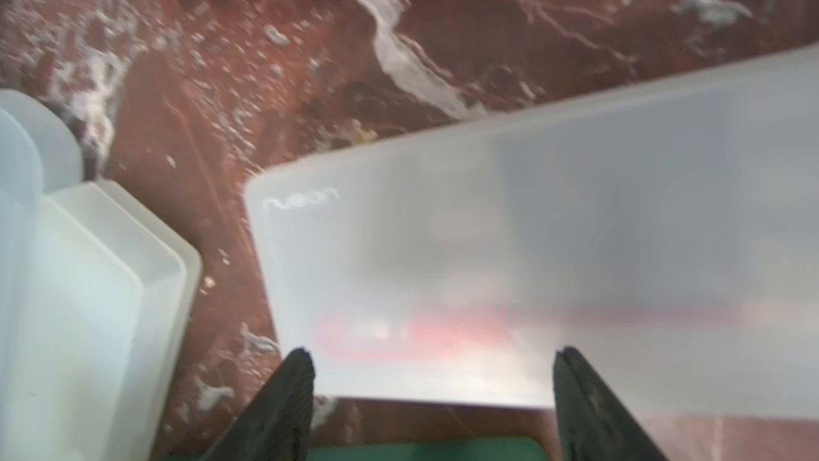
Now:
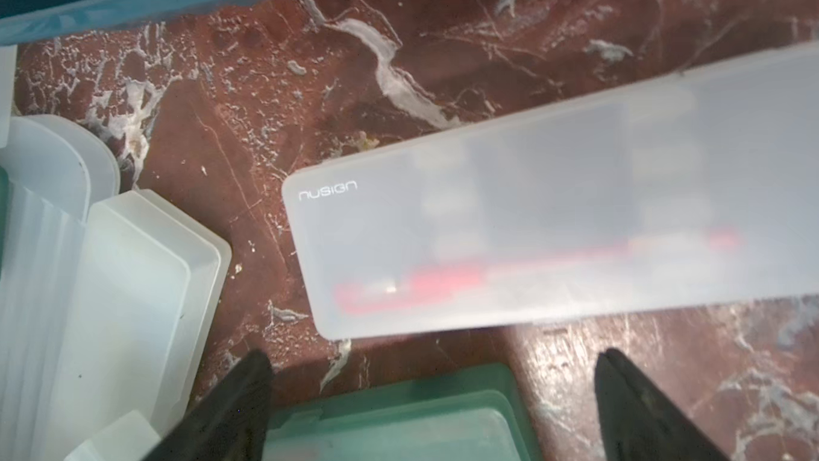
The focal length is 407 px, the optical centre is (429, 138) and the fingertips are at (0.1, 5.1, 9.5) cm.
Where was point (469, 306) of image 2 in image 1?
[489, 373]
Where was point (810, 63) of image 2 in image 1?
out of view
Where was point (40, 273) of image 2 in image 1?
out of view
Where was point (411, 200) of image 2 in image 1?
[411, 216]
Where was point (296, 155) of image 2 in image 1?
[275, 147]
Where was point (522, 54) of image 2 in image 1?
[578, 16]
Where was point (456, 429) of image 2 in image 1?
out of view
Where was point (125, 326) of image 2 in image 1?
[76, 344]
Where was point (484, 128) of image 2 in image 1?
[518, 120]
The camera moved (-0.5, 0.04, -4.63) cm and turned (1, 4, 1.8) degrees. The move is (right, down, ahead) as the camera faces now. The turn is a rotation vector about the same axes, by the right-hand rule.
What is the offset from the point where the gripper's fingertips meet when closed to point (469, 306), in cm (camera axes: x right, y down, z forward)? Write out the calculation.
In image 1: (489, 373)
Lens distortion: small
Without the rotation = (489, 373) rotated by (-1, -4, -1.8) degrees = (468, 379)
Shift in y = 379 − 306 = 73 px
Pixels from centre = 379 − 138 = 241 px
Depth = (focal length × move down − pixels from centre × move ahead) / shift = (407 × 0.04 − 241 × (-4.63)) / 73 = (16.28 − (-1115.83)) / 73 = 1132.11 / 73 = 15.5 cm
Right of the camera ≈ 1.6 cm
Down from the camera ≈ 6.0 cm
Offset = (right, down, depth) − fingertips = (1.6, 6.0, 15.5) − (0.1, 5.1, 9.5) = (1.5, 0.9, 6.0) cm
Between the fingers? no
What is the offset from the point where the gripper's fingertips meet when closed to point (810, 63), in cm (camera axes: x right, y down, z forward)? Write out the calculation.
In image 1: out of view, so can't triangulate
Depth by eye ≈ 11.8 cm
Right of the camera ≈ 11.1 cm
Down from the camera ≈ -2.0 cm
Offset = (right, down, depth) − fingertips = (11.1, -2.0, 11.8) − (0.1, 5.1, 9.5) = (11.0, -7.1, 2.3) cm
Between the fingers? no
